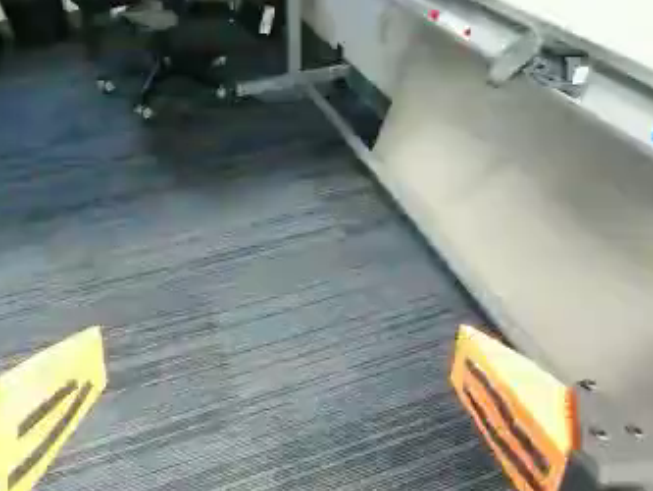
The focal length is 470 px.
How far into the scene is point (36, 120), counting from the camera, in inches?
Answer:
75.7 in.
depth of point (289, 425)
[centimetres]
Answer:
104.3 cm.
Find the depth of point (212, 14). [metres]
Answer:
2.926 m.
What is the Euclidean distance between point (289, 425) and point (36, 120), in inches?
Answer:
69.8 in.
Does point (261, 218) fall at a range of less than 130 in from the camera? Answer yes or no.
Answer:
Yes.
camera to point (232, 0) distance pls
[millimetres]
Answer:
3027 mm.
